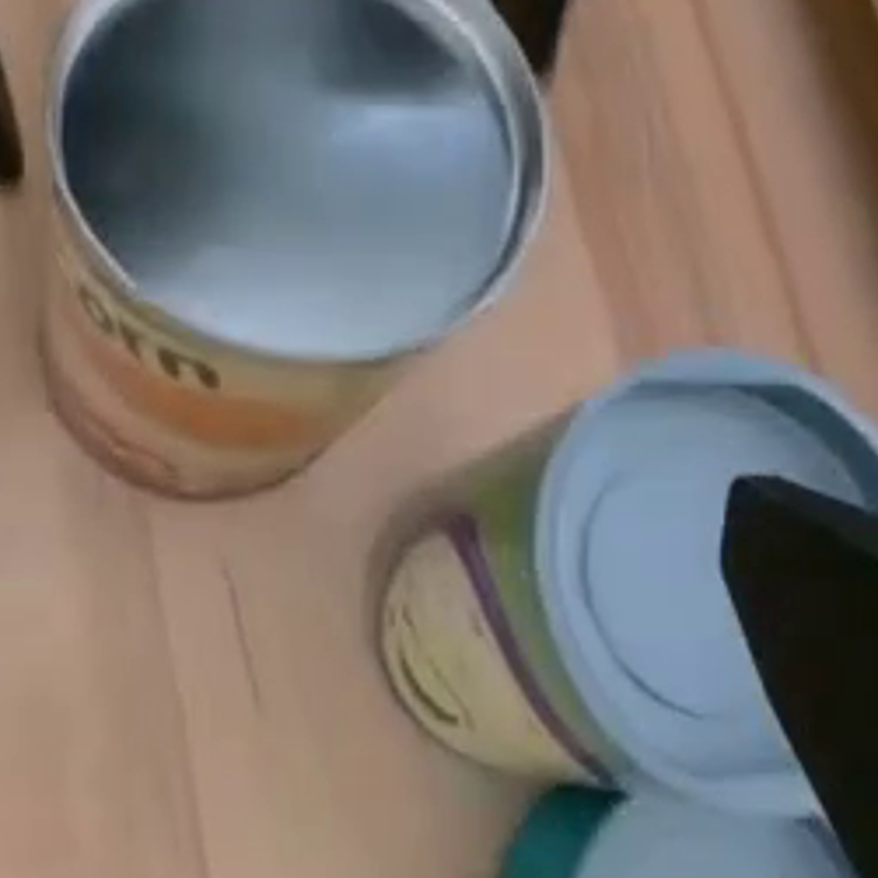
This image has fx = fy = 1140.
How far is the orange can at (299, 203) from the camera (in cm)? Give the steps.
Actual size: about 5.8 cm
Endpoints: (56, 200), (538, 207)
Size in the image = sqrt((538 - 56)^2 + (207 - 200)^2) = 482 px
Distance = focal length * actual size / size in the image = 1140 * 5.8 / 482 = 13.7 cm
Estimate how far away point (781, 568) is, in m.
0.096
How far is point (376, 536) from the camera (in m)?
0.243
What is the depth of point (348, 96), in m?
0.143
